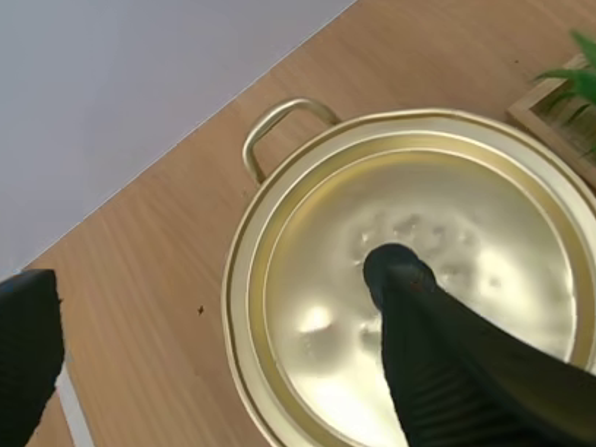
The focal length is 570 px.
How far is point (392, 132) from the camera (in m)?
0.275
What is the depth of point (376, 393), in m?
0.231
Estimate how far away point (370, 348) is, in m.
0.236
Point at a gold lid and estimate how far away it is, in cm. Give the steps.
Pixel: (488, 240)
Edges: (240, 393), (588, 189)
Span in the image = sqrt((588 - 240)^2 + (393 - 189)^2) = 403 px
True span ≈ 17.1 cm
Distance = focal length * true span / span in the image = 570 * 17.1 / 403 = 24.2 cm
